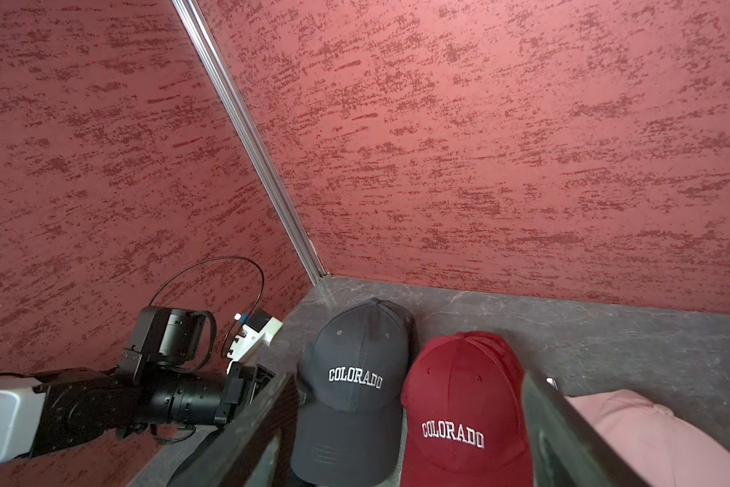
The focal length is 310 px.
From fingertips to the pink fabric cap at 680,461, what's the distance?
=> Looks like 14.1 inches.
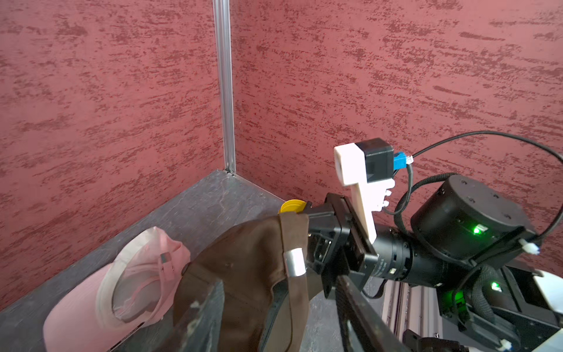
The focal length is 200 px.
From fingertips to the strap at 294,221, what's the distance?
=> Looks like 4.1 inches.
